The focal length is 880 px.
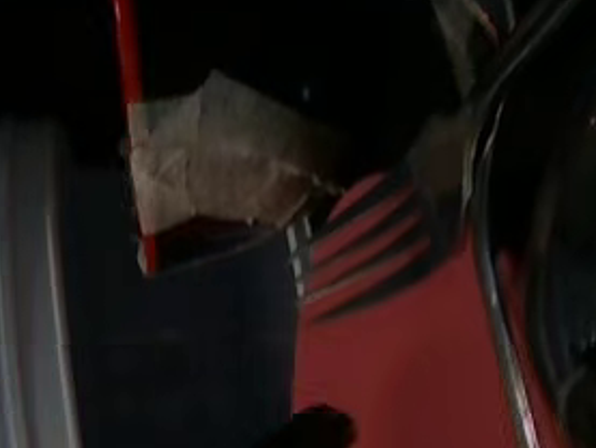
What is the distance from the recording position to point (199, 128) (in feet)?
0.74

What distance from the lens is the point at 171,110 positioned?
21.6cm

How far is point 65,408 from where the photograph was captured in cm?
31.1

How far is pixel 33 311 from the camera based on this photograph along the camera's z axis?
317 millimetres

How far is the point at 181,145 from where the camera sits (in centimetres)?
22.7

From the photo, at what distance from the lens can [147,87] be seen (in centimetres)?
21.2

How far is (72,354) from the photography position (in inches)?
12.42
